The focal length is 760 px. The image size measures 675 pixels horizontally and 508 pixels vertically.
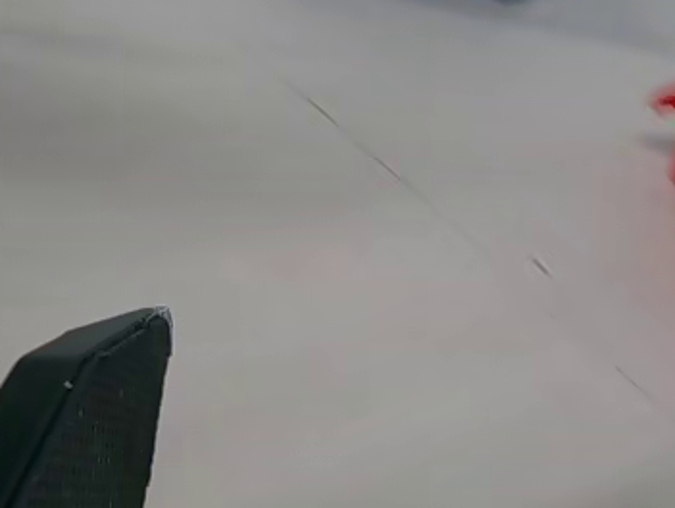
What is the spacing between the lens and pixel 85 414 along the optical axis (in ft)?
0.24

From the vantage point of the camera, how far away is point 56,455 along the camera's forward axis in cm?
6.6

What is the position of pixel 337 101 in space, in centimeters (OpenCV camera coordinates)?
(0.0, -6.8, 33.9)

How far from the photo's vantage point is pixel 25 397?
0.07 m

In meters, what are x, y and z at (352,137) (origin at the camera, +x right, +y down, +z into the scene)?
(0.007, -0.049, 0.319)

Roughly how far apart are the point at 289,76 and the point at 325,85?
1.7cm

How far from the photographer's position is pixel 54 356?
0.08 meters

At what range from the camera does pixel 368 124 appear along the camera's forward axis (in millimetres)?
331

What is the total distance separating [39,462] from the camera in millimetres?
63

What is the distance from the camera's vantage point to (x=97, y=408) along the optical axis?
76mm

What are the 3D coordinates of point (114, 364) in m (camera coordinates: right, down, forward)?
(-0.024, 0.012, 0.081)

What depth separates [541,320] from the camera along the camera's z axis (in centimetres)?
26.3

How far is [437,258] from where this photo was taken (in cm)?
27.4
